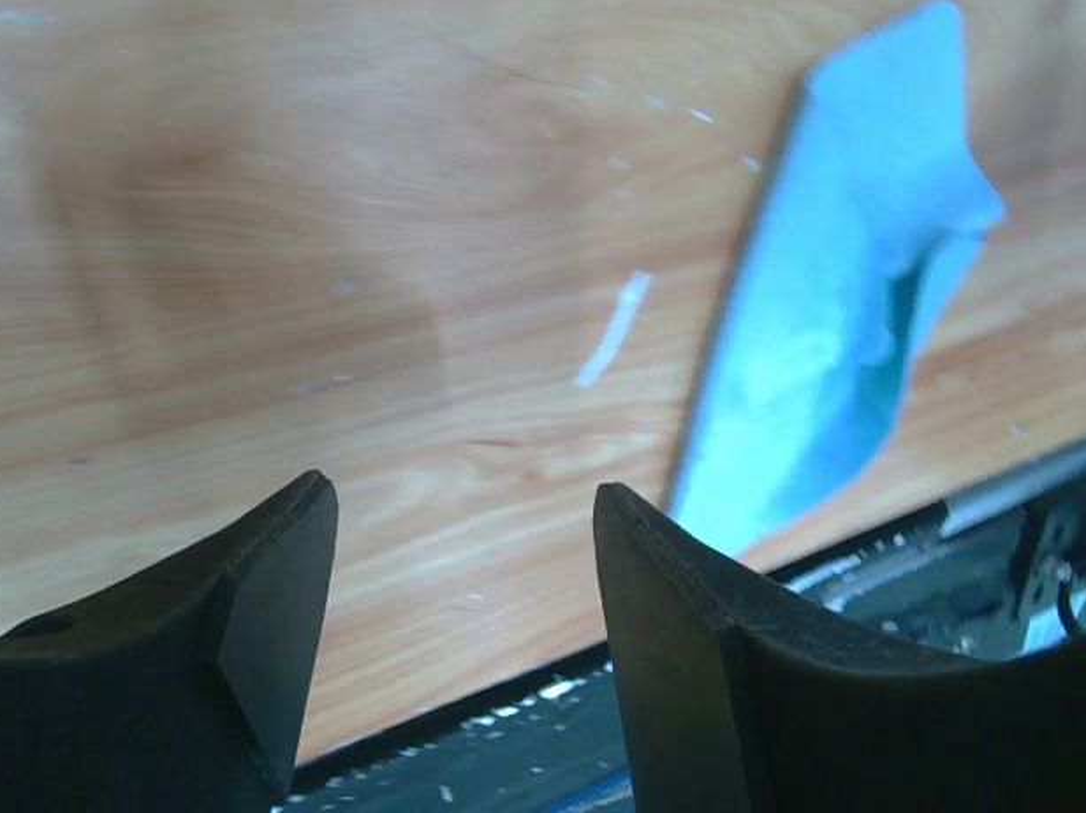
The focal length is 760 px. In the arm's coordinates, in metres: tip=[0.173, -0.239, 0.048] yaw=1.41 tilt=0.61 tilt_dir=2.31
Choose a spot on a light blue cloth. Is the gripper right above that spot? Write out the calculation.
Light blue cloth: pixel (879, 213)
Where the gripper would land: (395, 410)
Gap right in the image ~ 0.146 m
Gap up in the image ~ 0.040 m
Image right, in the arm's axes = (cos(yaw), sin(yaw)) = (cos(1.41), sin(1.41)) = (0.160, 0.987)
Image up, in the arm's axes = (-sin(yaw), cos(yaw)) = (-0.987, 0.160)
Move = gap right * image right + gap up * image up = 0.146 * (0.160, 0.987) + 0.040 * (-0.987, 0.160) = (-0.016, 0.151) m
Goal = tip + move = (0.173, -0.239) + (-0.016, 0.151) = (0.157, -0.088) m
Distance to move = sqrt((-0.016)**2 + 0.151**2) = 0.152 m
Lined up (within 0.02 m)? 0.152 >= 0.02, so no
